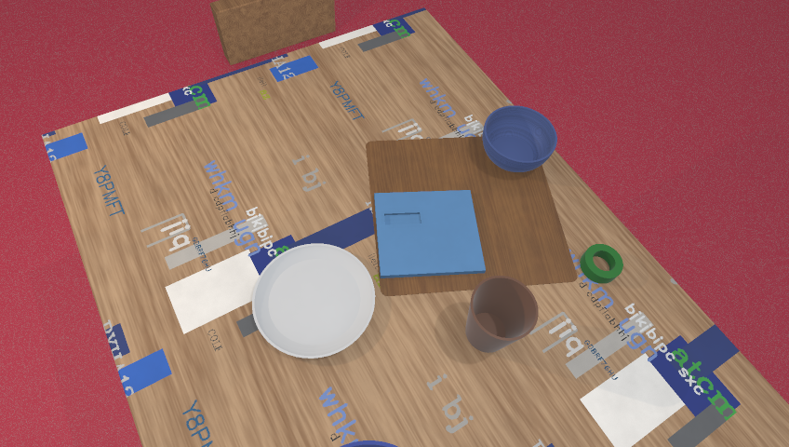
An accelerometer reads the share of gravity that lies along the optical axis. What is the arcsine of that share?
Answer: 60 deg
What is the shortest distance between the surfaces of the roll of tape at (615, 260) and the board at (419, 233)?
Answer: 142 millimeters
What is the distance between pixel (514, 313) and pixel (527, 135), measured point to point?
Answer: 328 millimeters
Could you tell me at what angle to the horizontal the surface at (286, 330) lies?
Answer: 1 deg
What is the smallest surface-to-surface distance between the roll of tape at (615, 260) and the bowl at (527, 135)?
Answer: 142 millimeters
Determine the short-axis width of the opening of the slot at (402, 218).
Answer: 19 millimeters
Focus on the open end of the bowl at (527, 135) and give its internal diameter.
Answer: 108 millimeters
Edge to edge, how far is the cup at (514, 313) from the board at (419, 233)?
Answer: 54 millimeters
